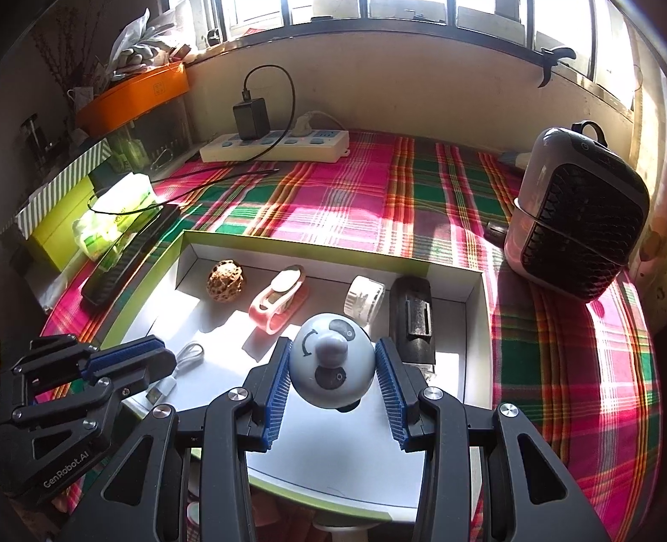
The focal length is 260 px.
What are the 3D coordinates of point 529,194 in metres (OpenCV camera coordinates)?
(0.143, -0.057, 0.146)

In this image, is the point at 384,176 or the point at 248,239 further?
the point at 384,176

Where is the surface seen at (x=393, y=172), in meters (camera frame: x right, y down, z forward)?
(0.077, -0.126, 0.312)

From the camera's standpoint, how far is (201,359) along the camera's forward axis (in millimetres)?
158

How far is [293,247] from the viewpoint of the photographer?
0.598 ft

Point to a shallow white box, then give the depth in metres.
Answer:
(474, 290), 0.158 metres

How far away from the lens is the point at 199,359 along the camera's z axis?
15.9 centimetres

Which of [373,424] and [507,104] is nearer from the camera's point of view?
[373,424]

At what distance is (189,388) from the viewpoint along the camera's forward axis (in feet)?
0.471

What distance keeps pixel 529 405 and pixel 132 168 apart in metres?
0.646

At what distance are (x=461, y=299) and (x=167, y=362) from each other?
0.643ft

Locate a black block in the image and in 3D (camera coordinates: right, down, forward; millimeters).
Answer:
(413, 320), at (46, 29, 146)

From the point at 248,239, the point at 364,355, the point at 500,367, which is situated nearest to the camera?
the point at 364,355

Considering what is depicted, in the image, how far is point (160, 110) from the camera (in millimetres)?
362

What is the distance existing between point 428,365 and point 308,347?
70mm

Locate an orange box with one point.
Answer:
(135, 97)

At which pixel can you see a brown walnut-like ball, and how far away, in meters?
[225, 280], 0.175 meters

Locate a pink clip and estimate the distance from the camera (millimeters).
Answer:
(276,299), 165 millimeters

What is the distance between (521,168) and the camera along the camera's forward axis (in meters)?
0.297

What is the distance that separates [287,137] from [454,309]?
1.104 ft

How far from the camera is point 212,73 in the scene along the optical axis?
380 millimetres

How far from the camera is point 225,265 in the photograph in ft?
0.592

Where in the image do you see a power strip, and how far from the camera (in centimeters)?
(277, 151), 34.7 centimeters
